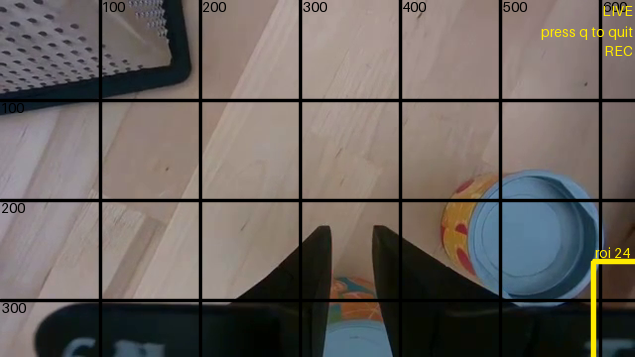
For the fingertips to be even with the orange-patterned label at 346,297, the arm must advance 3 centimetres.
